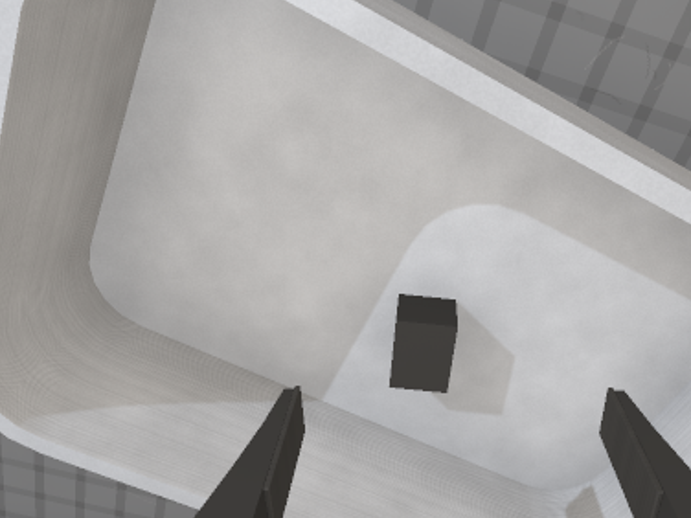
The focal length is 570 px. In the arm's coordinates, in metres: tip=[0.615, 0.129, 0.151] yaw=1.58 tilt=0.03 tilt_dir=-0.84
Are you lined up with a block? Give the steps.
Block: pixel (423, 344)
Going straight down, the gripper lands at: (445, 264)
Error right in the picture ≈ -0.008 m
Error up in the picture ≈ -0.026 m
Picture right, in the arm's axes = (cos(yaw), sin(yaw)) = (cos(1.58), sin(1.58)) = (-0.009, 1.000)
Picture up, in the arm's axes = (-sin(yaw), cos(yaw)) = (-1.000, -0.009)
Move = error right × picture right + error up × picture up = -0.008 × (-0.009, 1.000) + (-0.026) × (-1.000, -0.009) = (0.026, -0.008) m
Target = tip + move = (0.615, 0.129) + (0.026, -0.008) = (0.641, 0.121) m
Distance to move = √(0.026² + (-0.008)²) = 0.027 m
Lined up (within 0.02 m)? 0.027 ≥ 0.02, so no
